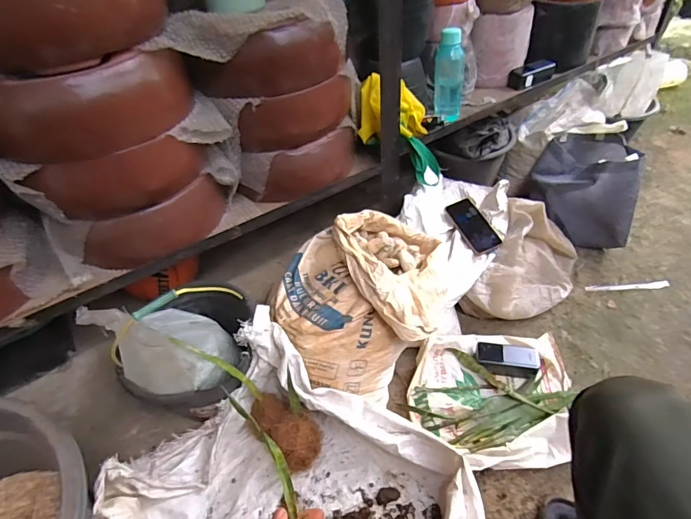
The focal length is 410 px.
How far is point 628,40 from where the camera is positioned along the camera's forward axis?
4.261 feet

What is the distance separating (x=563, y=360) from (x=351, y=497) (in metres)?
0.549

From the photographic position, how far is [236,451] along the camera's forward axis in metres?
0.840

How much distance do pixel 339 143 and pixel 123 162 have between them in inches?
17.39

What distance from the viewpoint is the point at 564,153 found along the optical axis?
118.4 cm

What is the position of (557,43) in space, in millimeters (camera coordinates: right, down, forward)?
(599, -611, 1163)

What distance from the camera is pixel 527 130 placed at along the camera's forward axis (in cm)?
124.7

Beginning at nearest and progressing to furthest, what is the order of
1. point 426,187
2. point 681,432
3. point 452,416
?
point 681,432
point 452,416
point 426,187

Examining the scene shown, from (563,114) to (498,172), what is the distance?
235 millimetres

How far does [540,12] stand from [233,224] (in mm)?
1004

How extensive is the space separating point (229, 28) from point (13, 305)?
62.2 centimetres

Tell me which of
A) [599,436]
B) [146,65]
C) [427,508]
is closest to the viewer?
[599,436]

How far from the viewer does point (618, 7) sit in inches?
46.34

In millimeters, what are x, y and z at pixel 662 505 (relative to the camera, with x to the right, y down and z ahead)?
(248, 193, 324)

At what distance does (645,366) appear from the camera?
0.878 meters

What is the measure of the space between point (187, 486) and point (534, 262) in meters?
0.918

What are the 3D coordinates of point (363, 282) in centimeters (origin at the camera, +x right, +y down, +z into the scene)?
(3.4, 4.2, 77.7)

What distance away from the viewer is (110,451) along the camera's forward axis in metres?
0.861

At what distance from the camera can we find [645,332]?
96.0cm

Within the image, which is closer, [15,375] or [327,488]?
[327,488]

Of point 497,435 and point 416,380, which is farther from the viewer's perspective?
point 416,380

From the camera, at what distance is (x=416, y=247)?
970 mm
